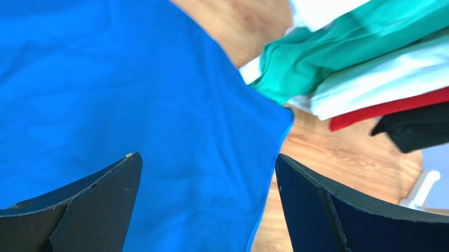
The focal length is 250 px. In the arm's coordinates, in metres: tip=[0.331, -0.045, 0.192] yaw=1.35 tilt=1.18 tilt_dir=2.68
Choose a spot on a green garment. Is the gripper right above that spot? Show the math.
Green garment: at (405, 14)
Spot straight below the gripper: (136, 173)
Offset right in the image ≈ 0.169 m
Offset up in the image ≈ 0.135 m
Image right, in the arm's axes = (cos(yaw), sin(yaw)) = (cos(1.35), sin(1.35)) = (0.219, 0.976)
Image up, in the arm's axes = (-sin(yaw), cos(yaw)) = (-0.976, 0.219)
Move = offset right × image right + offset up × image up = 0.169 × (0.219, 0.976) + 0.135 × (-0.976, 0.219) = (-0.095, 0.195) m
New position = tip + move = (0.331, -0.045) + (-0.095, 0.195) = (0.236, 0.150) m
Distance to move = √((-0.095)² + 0.195²) = 0.217 m
Lined up (within 0.02 m)? 0.217 ≥ 0.02, so no
